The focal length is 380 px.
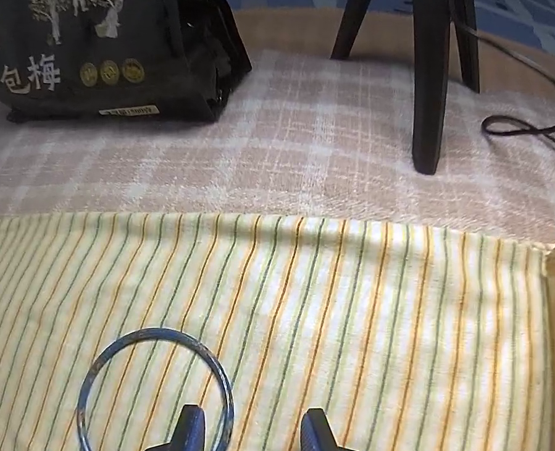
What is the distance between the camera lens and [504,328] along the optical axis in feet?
0.446

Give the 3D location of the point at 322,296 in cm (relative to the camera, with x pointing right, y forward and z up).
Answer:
(1.8, 15.1, -2.8)

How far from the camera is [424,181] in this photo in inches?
7.63

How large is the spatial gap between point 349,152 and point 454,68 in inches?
5.77

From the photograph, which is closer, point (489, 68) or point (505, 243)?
point (505, 243)

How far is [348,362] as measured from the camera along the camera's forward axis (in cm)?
13.5

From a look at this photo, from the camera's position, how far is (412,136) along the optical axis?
0.207m

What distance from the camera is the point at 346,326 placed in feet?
0.469

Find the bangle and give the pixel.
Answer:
(155, 403)

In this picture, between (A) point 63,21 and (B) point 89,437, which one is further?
(A) point 63,21

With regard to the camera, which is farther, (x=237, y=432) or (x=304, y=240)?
(x=304, y=240)

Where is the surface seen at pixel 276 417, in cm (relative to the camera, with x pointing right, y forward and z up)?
(0.1, 12.5, -6.9)

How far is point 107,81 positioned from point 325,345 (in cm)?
20.2

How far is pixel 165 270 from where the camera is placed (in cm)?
16.7

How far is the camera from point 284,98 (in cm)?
24.1

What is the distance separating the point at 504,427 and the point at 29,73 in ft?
1.159

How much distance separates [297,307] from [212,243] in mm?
51

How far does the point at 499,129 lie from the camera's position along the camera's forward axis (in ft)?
0.710
